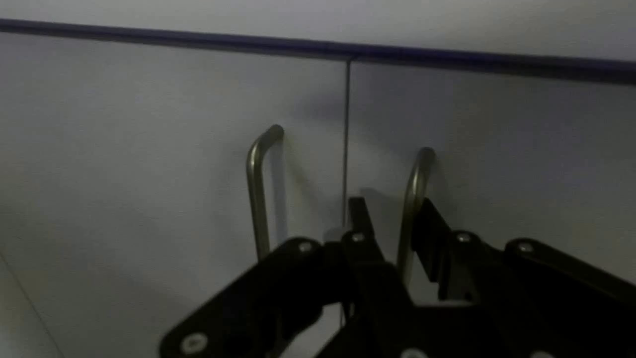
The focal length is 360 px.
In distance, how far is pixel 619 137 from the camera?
0.481ft

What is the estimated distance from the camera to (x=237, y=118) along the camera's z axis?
0.216 m

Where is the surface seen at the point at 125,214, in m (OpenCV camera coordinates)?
(-0.165, 0.029, 0.310)

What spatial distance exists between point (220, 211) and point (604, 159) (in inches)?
8.82

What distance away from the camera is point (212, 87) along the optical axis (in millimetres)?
210

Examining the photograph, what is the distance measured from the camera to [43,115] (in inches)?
11.14

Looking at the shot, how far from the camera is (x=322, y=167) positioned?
0.698 ft

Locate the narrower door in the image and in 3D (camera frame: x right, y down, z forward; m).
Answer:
(148,148), at (-0.121, -0.022, 0.257)

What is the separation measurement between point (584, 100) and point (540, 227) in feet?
0.214

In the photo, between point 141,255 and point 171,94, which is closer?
point 171,94

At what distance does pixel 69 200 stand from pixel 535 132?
36.8 cm

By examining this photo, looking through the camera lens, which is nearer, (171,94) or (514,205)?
(514,205)

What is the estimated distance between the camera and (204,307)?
0.093 meters

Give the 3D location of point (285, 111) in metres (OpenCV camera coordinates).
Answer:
(-0.019, -0.038, 0.200)

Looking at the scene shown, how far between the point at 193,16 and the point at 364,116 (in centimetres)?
9.1

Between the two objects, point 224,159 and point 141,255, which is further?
point 141,255

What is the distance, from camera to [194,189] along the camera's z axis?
10.29 inches

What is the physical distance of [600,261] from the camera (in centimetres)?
17.6
